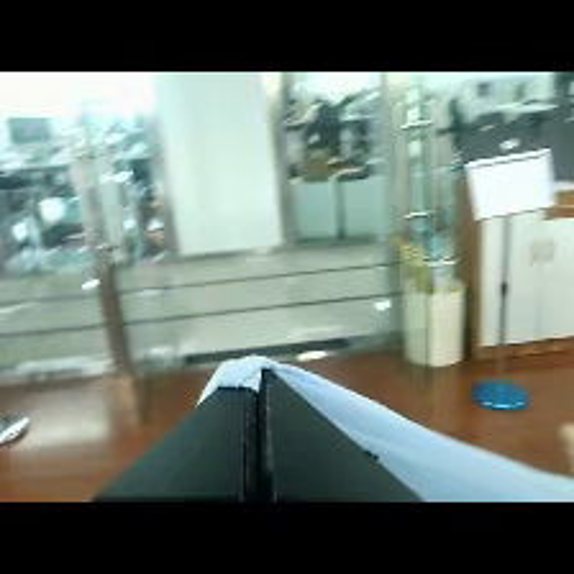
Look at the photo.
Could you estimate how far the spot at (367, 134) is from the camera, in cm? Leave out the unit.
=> 152.4
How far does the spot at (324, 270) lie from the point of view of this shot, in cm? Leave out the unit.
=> 163.3
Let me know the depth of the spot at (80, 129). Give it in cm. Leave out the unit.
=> 143.5
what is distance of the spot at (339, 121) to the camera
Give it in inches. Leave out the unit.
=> 59.4
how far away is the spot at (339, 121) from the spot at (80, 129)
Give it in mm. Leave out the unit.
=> 617
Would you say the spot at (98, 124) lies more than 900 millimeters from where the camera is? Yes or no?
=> Yes.
